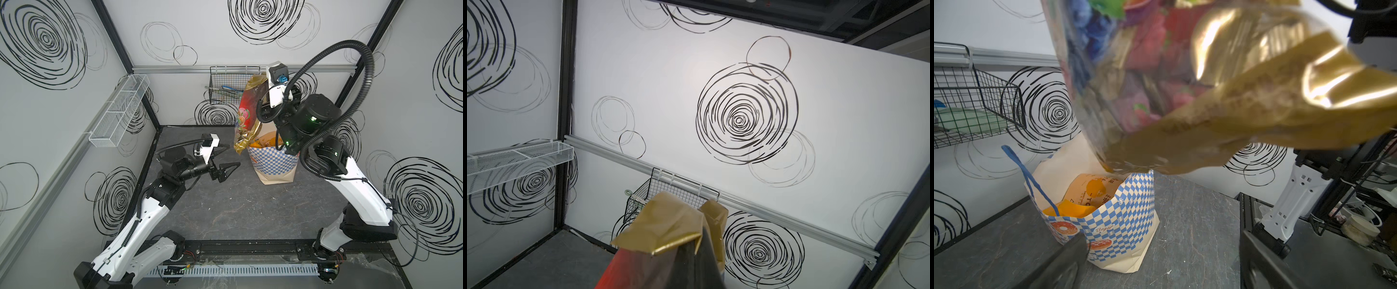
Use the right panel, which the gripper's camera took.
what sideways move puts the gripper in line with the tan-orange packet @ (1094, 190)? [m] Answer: Estimate: 0.195 metres left.
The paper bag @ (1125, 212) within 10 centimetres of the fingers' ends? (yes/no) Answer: No
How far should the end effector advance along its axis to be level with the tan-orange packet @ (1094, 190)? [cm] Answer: Estimated 30.4 centimetres.
